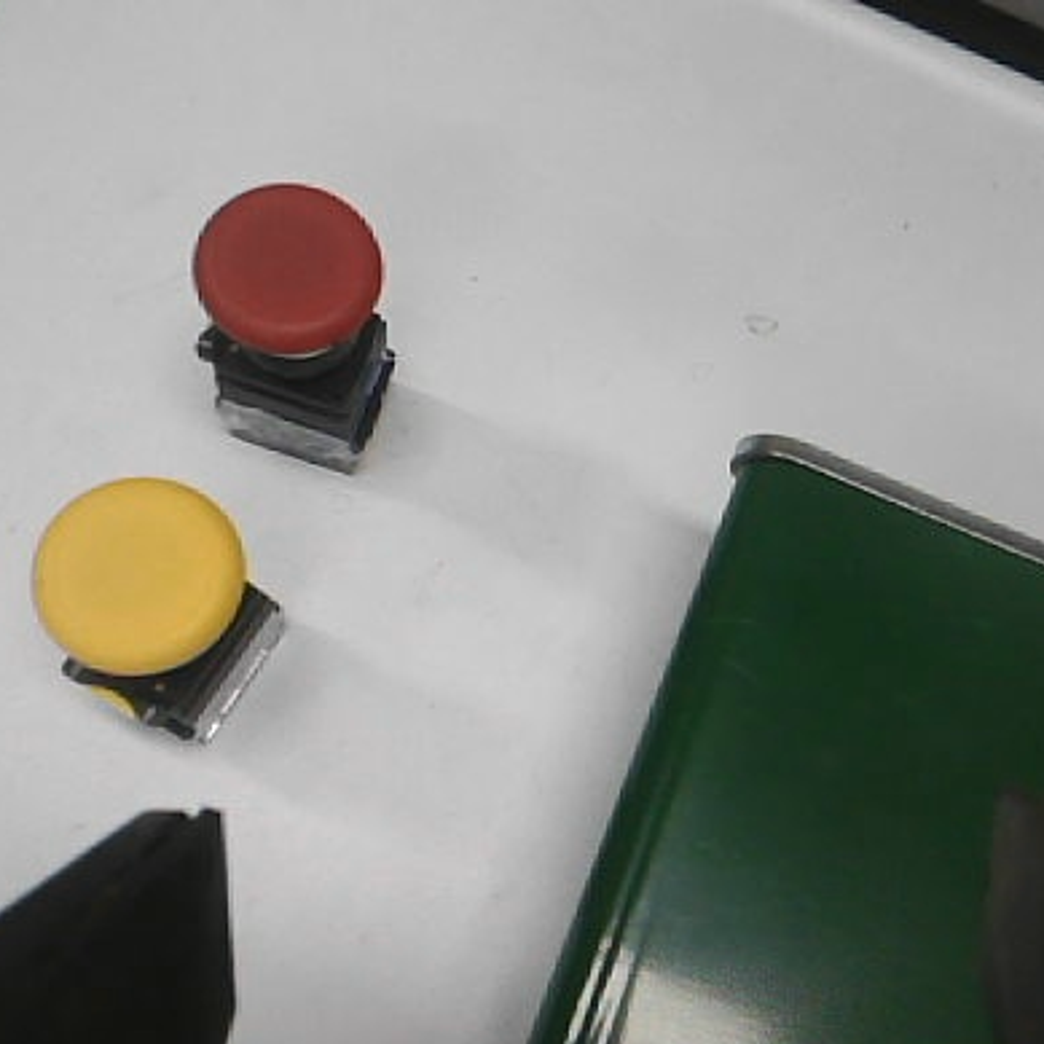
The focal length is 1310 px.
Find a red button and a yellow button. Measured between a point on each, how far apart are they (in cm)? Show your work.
Red button: at (288, 261), depth: about 27.5 cm
Yellow button: at (138, 562), depth: about 25.2 cm
Difference in the image plane: about 6.7 cm
Depth difference = 27.5 - 25.2 = 2.3 cm
Total distance = sqrt(difference in the image plane^2 + depth difference^2) = sqrt(6.7^2 + 2.3^2) = 7.1 cm
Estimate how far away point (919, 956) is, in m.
0.258
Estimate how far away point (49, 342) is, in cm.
34.1
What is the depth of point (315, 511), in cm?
33.8
